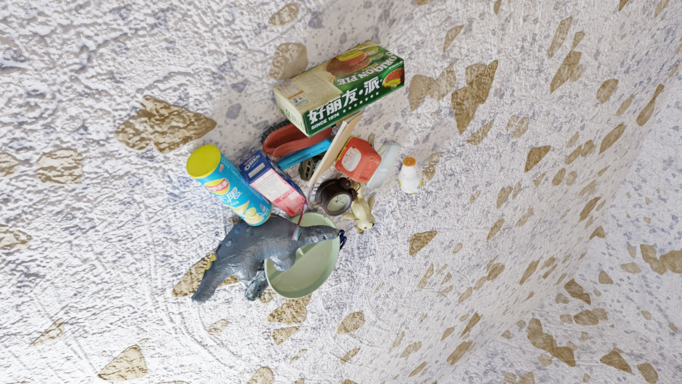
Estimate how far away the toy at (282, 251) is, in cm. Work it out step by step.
Edges: (195, 292), (342, 235)
True size across the view ≈ 35.1 cm
Size in the image = sqrt((342 - 195)^2 + (292 - 235)^2) = 158 px
Focal length ≈ 490 px
Distance = focal length * true size / size in the image = 490 * 35.1 / 158 = 108.9 cm
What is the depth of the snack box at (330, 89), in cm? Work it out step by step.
Edges: (284, 116), (400, 57)
True size across the view ≈ 25.4 cm
Size in the image = sqrt((400 - 284)^2 + (116 - 57)^2) = 130 px
Distance = focal length * true size / size in the image = 490 * 25.4 / 130 = 95.7 cm
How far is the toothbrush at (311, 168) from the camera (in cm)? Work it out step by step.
Edges: (314, 156), (292, 239)
True size across the view ≈ 18.8 cm
Size in the image = sqrt((314 - 292)^2 + (239 - 156)^2) = 86 px
Distance = focal length * true size / size in the image = 490 * 18.8 / 86 = 107.1 cm
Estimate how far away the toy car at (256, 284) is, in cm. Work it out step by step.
Edges: (265, 271), (246, 298)
True size across the view ≈ 8.2 cm
Size in the image = sqrt((265 - 246)^2 + (298 - 271)^2) = 33 px
Distance = focal length * true size / size in the image = 490 * 8.2 / 33 = 121.8 cm
